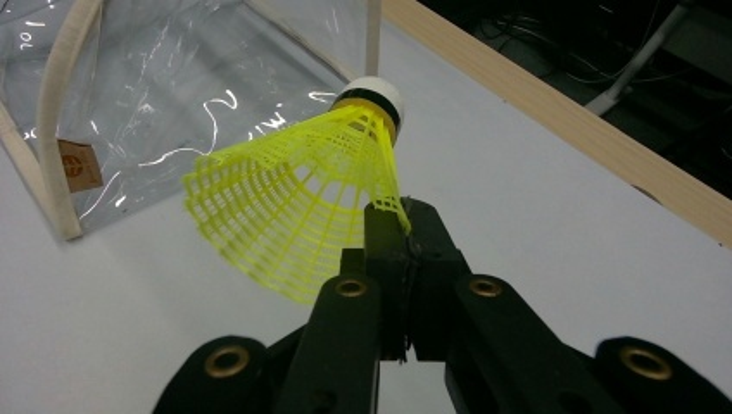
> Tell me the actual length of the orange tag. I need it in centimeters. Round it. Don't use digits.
Three centimetres
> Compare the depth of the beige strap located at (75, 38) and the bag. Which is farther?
The bag
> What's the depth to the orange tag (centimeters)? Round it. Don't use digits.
Twenty-two centimetres
